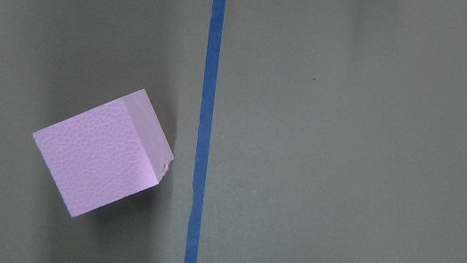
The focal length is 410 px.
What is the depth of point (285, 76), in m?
0.327
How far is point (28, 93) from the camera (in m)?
0.318
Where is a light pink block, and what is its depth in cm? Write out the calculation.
Position in the image: (104, 154)
Edges: (52, 176), (163, 131)
Size in the image = sqrt((163 - 52)^2 + (176 - 131)^2) = 120 px
Real size ≈ 8.2 cm
Depth = focal length * real size / size in the image = 410 * 8.2 / 120 = 28.0 cm
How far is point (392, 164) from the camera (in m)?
0.341
